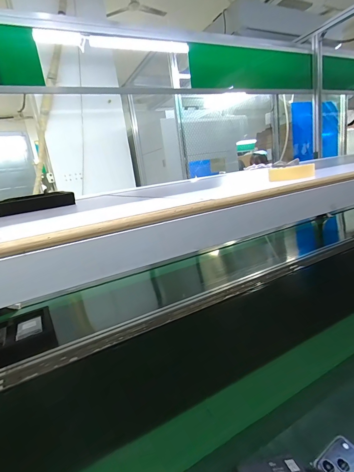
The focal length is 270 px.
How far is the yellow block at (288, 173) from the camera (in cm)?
54.4
